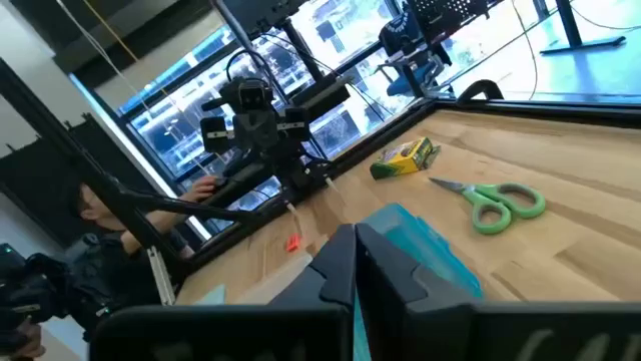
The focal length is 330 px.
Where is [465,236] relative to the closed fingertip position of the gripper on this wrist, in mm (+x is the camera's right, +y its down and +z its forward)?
(146, 42, 259)

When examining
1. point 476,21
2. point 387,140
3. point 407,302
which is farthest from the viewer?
point 476,21

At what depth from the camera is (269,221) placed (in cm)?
80.0

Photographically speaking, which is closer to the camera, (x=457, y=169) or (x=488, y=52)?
(x=457, y=169)

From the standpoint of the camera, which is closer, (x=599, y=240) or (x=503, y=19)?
(x=599, y=240)

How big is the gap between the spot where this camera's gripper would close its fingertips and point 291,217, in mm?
642

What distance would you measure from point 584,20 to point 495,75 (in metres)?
0.912

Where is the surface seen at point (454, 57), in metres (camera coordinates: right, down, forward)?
(1.340, -1.313, 3.407)

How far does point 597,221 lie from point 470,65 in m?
3.644

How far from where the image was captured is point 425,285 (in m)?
0.065

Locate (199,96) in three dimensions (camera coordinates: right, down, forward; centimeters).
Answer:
(-133.7, -90.1, 341.0)

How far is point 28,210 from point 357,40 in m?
3.307

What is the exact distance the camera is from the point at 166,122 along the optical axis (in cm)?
343.7

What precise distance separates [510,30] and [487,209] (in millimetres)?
3838

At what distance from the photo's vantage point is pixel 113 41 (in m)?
3.110

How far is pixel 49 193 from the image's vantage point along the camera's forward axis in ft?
8.017

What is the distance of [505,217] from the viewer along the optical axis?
1.143ft

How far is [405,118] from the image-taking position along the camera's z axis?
832 millimetres

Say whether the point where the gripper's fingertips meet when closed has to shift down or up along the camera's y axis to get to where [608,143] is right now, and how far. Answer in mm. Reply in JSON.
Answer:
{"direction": "up", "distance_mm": 62}

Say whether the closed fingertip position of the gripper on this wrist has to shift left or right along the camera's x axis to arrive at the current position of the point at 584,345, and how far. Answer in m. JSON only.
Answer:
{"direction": "right", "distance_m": 0.018}

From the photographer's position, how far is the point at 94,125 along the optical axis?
123.02 inches

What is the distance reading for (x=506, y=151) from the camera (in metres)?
0.466

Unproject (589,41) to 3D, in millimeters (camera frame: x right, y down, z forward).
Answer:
(2568, -1379, 3154)

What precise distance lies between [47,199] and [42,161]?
28.6cm

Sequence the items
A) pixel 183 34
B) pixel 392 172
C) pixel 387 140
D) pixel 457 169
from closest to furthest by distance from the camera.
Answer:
pixel 457 169 < pixel 392 172 < pixel 387 140 < pixel 183 34

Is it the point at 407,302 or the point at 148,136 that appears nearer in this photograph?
the point at 407,302

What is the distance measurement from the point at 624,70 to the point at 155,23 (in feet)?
13.216
